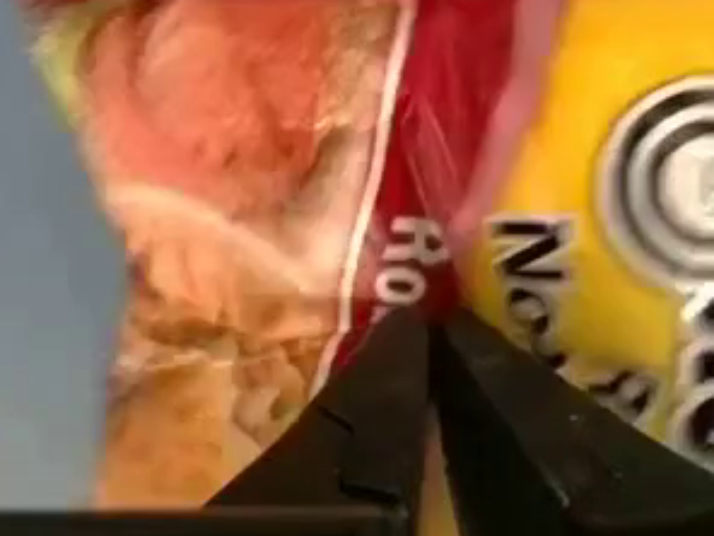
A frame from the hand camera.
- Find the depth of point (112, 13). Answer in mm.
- 115 mm
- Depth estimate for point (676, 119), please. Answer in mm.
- 88 mm
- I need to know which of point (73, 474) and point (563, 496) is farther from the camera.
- point (73, 474)
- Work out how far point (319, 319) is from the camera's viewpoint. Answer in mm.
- 110 mm
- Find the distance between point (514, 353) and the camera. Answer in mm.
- 90 mm
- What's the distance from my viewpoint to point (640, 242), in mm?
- 91 mm
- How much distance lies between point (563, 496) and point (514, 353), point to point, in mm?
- 30 mm
